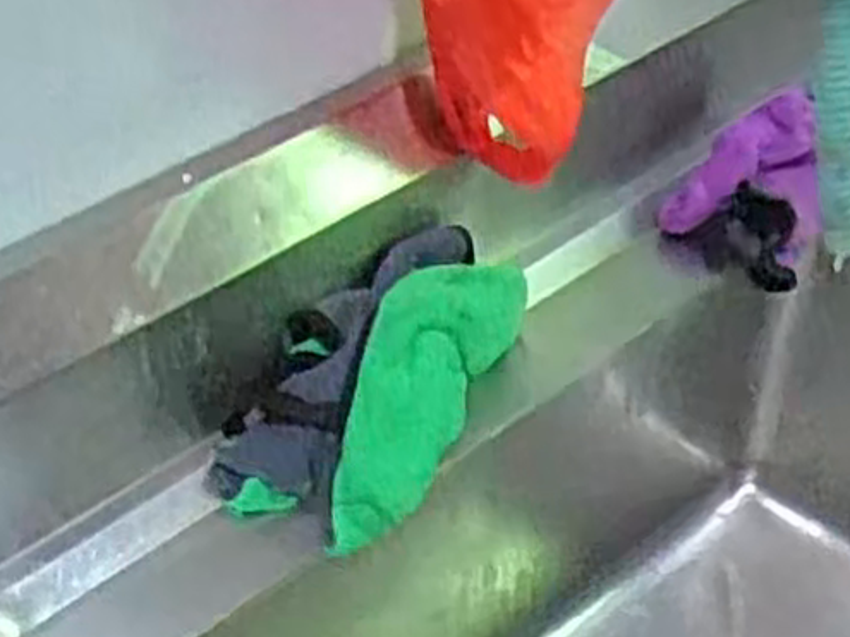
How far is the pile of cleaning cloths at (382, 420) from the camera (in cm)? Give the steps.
Edge pixels: (239, 516), (515, 264)
Actual size ≈ 19.2 cm
Apparent size = √((515 - 239)² + (516 - 264)²) = 374 px
Focal length ≈ 1310 px
Distance from the camera = focal length × actual size / apparent size = 1310 × 19.2 / 374 = 67.3 cm
